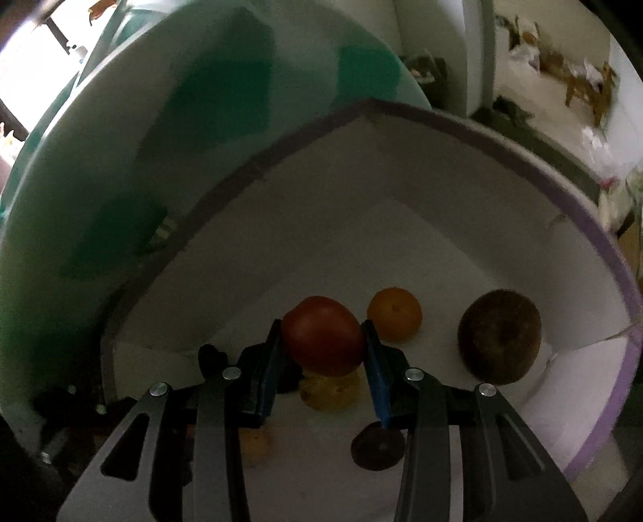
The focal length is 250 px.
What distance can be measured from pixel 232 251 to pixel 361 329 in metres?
0.13

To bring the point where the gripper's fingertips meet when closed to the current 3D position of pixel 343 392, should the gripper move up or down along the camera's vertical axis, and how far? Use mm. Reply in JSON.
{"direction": "down", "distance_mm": 54}

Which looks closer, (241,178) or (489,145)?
(489,145)

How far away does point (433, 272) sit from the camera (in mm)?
206

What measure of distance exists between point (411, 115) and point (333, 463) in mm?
280

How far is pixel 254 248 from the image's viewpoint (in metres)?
0.20

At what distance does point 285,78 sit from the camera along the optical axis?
0.355 ft

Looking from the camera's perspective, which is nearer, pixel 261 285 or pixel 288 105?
pixel 288 105

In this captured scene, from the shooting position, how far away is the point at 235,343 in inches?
9.17

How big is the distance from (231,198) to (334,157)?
8.5 cm

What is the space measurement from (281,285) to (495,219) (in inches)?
7.93

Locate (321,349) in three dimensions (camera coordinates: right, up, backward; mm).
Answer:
(-1, -34, -98)

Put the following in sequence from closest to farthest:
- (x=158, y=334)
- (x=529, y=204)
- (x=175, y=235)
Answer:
(x=529, y=204) < (x=175, y=235) < (x=158, y=334)

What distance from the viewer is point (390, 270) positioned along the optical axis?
21.9 cm

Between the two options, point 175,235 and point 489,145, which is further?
point 175,235

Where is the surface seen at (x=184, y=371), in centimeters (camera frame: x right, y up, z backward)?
(-15.0, -11.3, -22.1)

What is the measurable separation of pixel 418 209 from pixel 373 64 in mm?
140

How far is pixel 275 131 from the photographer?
0.14 metres

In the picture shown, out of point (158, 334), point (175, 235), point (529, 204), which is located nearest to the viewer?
point (529, 204)

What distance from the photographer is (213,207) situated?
0.16 m

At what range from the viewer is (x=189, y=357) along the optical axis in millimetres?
237

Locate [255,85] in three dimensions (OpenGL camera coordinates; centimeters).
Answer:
(-3.7, 9.8, -10.4)

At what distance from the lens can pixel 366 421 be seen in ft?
0.56

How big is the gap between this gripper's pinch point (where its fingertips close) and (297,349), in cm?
3.2

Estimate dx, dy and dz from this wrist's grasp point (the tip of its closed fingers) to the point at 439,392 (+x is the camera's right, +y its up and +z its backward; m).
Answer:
(0.034, -0.001, 0.067)

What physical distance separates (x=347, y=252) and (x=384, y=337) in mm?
92

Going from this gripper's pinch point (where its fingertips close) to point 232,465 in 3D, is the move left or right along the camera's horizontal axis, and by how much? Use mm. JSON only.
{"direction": "left", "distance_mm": 21}
